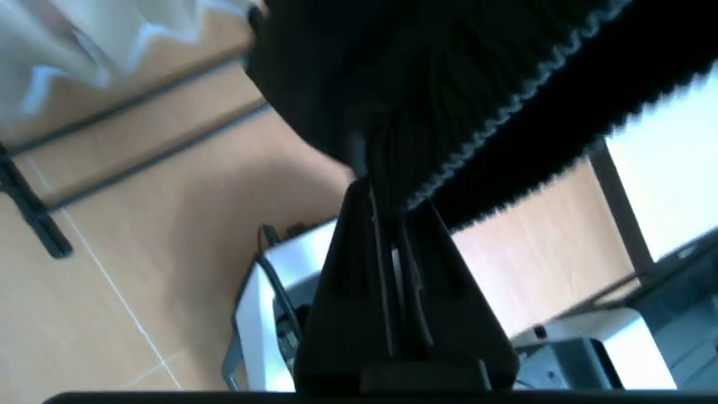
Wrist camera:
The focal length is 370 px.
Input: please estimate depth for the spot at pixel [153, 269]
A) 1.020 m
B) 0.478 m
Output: A
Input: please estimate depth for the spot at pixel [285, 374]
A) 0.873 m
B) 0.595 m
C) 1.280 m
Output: A
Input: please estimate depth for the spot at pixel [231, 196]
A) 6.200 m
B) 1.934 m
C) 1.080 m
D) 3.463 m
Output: C
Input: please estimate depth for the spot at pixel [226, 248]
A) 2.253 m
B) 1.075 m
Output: B
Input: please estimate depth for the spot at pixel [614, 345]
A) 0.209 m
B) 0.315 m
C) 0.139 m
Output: B
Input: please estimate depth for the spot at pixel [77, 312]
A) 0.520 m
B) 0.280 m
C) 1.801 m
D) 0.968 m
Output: D
